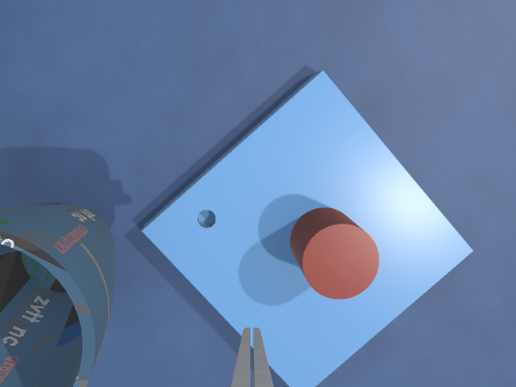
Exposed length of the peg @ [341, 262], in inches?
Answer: 1.6 in
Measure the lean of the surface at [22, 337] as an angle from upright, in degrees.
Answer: 9 degrees
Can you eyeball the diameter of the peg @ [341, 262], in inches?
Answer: 1.6 in
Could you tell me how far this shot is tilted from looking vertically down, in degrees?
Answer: 11 degrees
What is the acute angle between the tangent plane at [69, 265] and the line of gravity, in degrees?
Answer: 0 degrees
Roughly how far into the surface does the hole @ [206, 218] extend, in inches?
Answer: 0.3 in
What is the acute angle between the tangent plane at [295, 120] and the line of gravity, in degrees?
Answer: 90 degrees
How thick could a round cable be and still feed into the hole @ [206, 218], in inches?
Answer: 0.4 in
